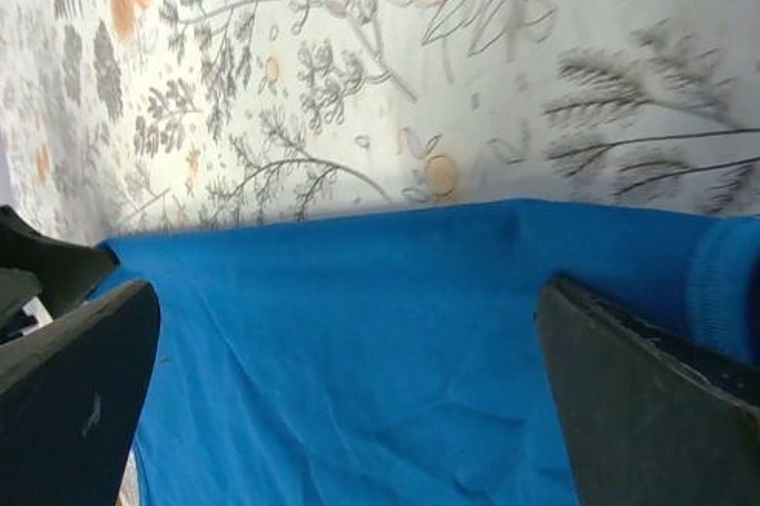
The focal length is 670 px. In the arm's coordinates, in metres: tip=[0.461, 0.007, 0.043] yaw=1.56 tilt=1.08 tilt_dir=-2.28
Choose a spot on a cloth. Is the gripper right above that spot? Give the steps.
Cloth: at (352, 438)
Spot straight below the gripper: (462, 258)
Error right in the image ≈ -0.052 m
Error up in the image ≈ -0.083 m
Image right, in the arm's axes = (cos(yaw), sin(yaw)) = (cos(1.56), sin(1.56)) = (0.011, 1.000)
Image up, in the arm's axes = (-sin(yaw), cos(yaw)) = (-1.000, 0.011)
Move = error right * image right + error up * image up = -0.052 * (0.011, 1.000) + (-0.083) * (-1.000, 0.011) = (0.082, -0.053) m
Target = tip + move = (0.461, 0.007) + (0.082, -0.053) = (0.543, -0.046) m
Distance to move = sqrt(0.082^2 + (-0.053)^2) = 0.098 m
Lined up (within 0.02 m)? 0.098 >= 0.02, so no
